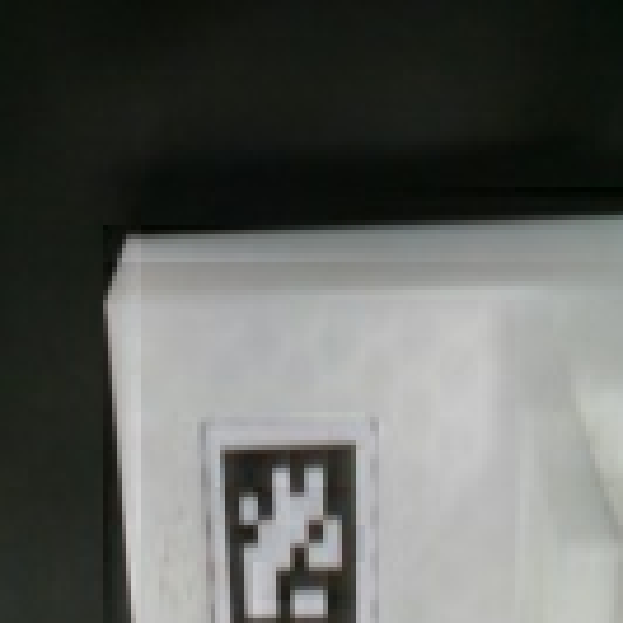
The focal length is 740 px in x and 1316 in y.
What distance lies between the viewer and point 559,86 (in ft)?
0.35

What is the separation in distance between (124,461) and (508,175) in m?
0.06

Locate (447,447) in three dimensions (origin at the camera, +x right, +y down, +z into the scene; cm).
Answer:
(2.0, 1.1, 10.9)

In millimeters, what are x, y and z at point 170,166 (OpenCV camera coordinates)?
(-21, -12, 111)

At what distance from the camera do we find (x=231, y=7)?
0.345 feet

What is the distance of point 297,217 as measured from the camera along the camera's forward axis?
0.11 metres

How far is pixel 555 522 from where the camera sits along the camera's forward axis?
9.4 cm

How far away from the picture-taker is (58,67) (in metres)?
0.11

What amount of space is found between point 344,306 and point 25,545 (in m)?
0.06

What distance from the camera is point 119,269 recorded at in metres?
0.11

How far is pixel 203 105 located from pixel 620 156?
0.06 metres

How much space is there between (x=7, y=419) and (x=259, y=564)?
0.147ft

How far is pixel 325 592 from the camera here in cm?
11.5

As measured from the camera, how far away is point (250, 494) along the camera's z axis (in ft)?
0.36

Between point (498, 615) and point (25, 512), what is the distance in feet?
0.26

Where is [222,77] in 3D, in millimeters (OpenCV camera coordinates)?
(-13, -19, 108)

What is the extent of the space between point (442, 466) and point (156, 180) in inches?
1.94

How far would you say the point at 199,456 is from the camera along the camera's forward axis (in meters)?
0.11
